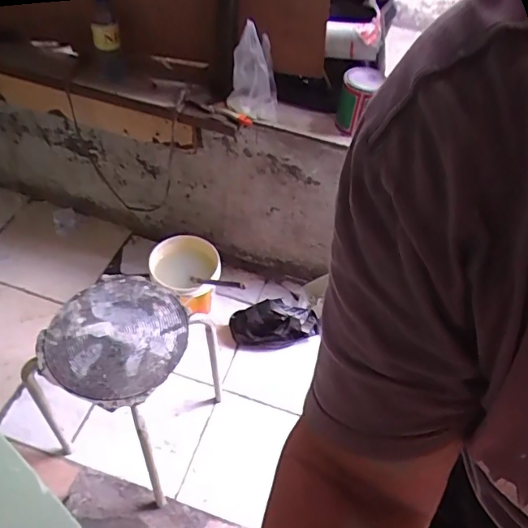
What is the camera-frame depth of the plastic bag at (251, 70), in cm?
122.6
